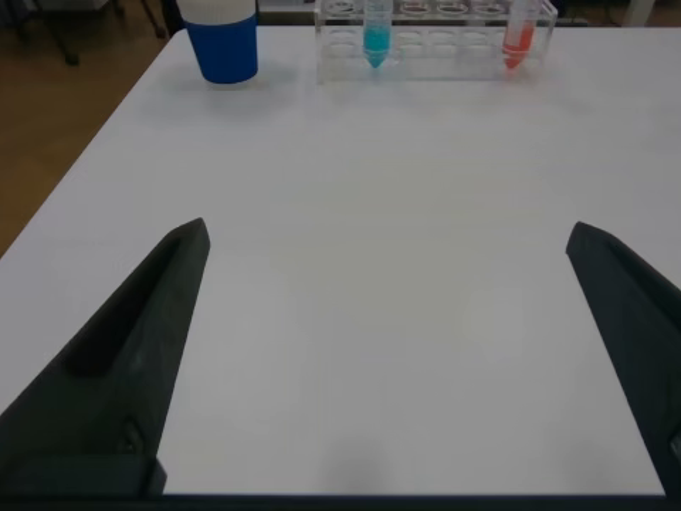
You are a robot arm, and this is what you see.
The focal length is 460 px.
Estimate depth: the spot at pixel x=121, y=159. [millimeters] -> 394
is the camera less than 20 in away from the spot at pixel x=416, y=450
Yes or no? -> yes
